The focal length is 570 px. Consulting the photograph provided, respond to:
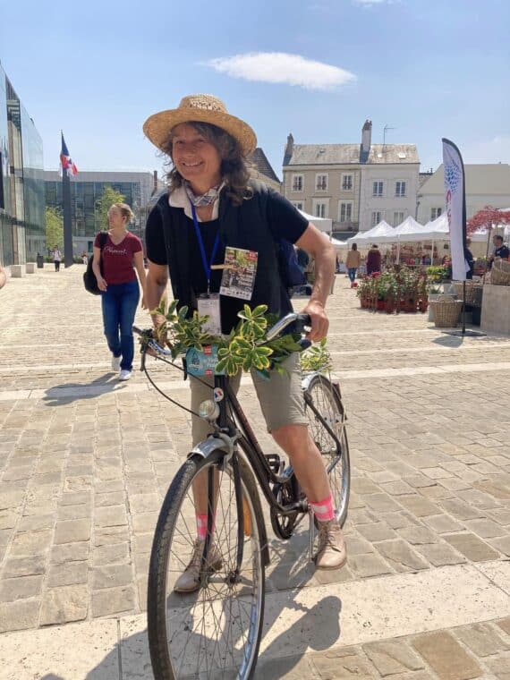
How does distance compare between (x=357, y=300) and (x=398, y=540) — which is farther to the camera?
(x=357, y=300)

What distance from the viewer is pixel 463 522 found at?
324 cm

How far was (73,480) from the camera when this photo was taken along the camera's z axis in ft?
12.6

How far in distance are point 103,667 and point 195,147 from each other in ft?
6.73

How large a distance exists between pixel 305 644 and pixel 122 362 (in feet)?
16.3

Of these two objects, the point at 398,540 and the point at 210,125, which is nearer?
the point at 210,125

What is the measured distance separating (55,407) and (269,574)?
3514mm

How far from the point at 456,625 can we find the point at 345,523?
37.6 inches

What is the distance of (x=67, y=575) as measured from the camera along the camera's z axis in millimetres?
2719

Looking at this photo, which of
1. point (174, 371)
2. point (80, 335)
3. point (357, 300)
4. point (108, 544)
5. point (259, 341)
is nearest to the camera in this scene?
point (259, 341)

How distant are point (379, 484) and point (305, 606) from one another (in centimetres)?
145

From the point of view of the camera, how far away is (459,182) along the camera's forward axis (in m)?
10.4

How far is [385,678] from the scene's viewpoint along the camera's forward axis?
6.67 ft

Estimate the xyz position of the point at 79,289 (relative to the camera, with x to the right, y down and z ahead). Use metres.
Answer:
(-7.18, -2.06, 23.41)

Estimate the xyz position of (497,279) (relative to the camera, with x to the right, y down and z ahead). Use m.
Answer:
(4.54, -1.13, 10.70)

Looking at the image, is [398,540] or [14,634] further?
[398,540]

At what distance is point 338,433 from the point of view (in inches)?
126

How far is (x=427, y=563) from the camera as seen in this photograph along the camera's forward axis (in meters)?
2.80

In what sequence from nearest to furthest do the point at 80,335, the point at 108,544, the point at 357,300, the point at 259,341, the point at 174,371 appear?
the point at 259,341 → the point at 108,544 → the point at 174,371 → the point at 80,335 → the point at 357,300

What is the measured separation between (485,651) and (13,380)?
592 centimetres

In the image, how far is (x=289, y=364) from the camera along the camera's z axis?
2.37 metres

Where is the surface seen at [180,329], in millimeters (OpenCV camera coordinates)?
(-277, -38, 2127)

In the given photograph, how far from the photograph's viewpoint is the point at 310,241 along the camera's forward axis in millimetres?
2365
